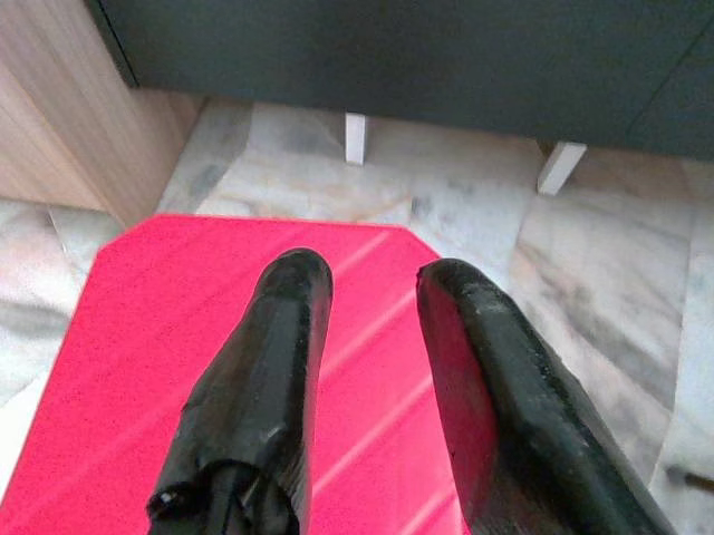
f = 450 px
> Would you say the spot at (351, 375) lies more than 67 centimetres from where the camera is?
No.
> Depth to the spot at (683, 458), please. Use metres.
Approximately 0.682 metres.
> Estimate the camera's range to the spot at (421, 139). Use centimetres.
Approximately 97.9 centimetres.
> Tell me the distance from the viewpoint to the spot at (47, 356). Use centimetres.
Approximately 73.0 centimetres.
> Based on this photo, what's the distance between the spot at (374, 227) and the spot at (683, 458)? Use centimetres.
Approximately 67.8 centimetres.
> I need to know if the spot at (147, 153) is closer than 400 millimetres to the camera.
No.
